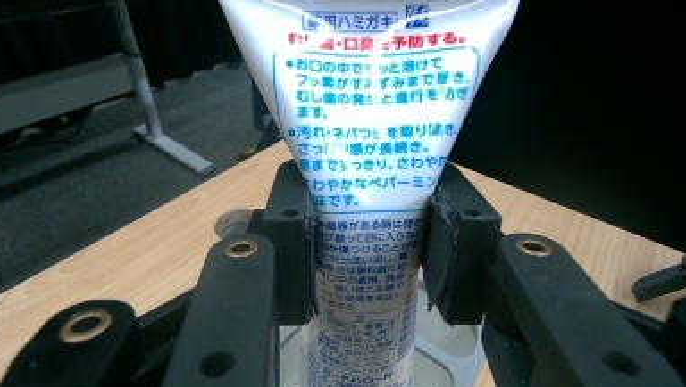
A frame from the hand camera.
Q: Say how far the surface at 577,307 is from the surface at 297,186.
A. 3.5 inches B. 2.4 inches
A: B
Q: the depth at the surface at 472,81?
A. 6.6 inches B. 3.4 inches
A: B
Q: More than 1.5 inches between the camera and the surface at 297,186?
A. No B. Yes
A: B
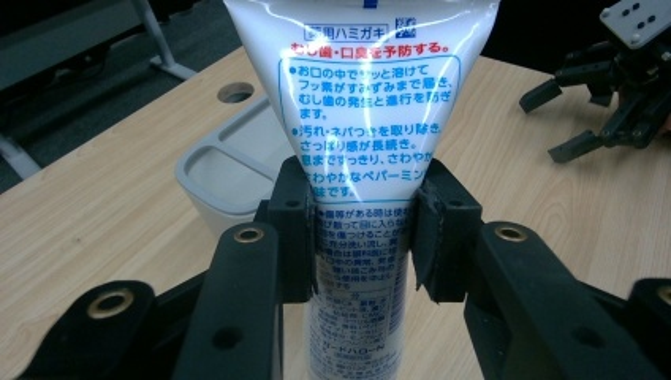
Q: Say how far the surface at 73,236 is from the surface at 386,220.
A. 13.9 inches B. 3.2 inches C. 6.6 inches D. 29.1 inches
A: A
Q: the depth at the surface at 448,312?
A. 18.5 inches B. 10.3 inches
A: B
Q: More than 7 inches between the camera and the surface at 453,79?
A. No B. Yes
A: A
